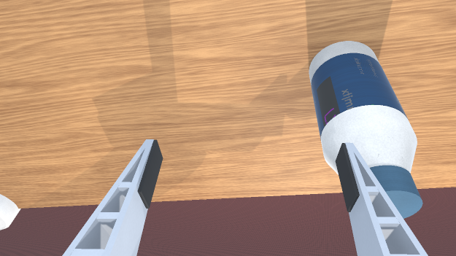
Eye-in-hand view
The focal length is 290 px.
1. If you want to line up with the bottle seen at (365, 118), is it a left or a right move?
Right
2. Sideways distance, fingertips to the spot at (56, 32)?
13.9 centimeters left
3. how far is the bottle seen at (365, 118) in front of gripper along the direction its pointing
1.8 centimeters
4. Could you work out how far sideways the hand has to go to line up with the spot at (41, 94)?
17.9 centimeters left
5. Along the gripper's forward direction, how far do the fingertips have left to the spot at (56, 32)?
9.6 centimeters
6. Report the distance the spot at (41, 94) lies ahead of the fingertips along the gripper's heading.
9.6 centimeters
